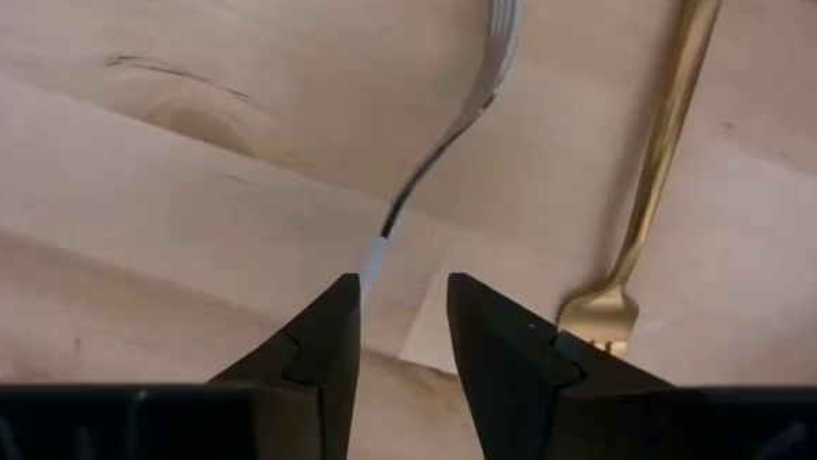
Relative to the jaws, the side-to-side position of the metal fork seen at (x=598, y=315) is 5.7 centimeters to the right.
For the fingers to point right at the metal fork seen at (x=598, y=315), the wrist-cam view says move down.
